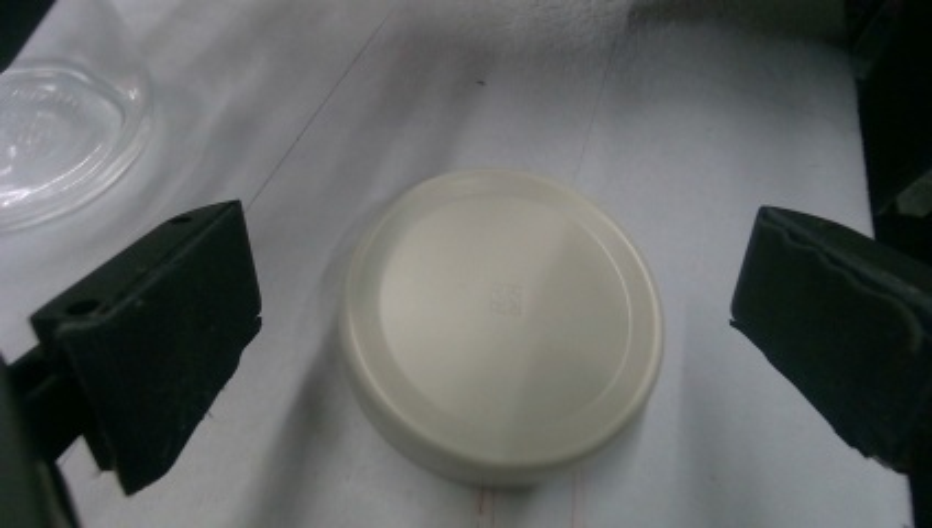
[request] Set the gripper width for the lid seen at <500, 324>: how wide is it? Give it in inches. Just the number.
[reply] 3.2
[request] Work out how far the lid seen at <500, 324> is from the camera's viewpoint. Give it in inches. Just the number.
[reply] 4.6
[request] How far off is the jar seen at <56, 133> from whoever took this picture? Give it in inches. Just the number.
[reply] 6.0
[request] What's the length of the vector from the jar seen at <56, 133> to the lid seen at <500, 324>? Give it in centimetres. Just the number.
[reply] 15.5
